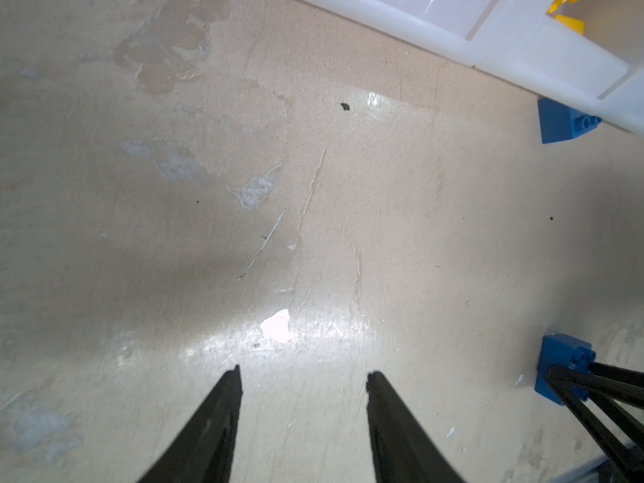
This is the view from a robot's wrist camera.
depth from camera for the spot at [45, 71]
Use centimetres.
Approximately 10 centimetres.

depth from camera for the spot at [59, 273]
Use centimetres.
Roughly 11 centimetres from the viewpoint.

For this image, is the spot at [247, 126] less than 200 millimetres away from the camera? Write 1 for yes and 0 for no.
1

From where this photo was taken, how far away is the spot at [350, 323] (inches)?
Its depth is about 7 inches.

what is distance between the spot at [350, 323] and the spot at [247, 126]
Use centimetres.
About 12 centimetres apart.

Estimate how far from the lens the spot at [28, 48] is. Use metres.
I'd estimate 0.10 metres.

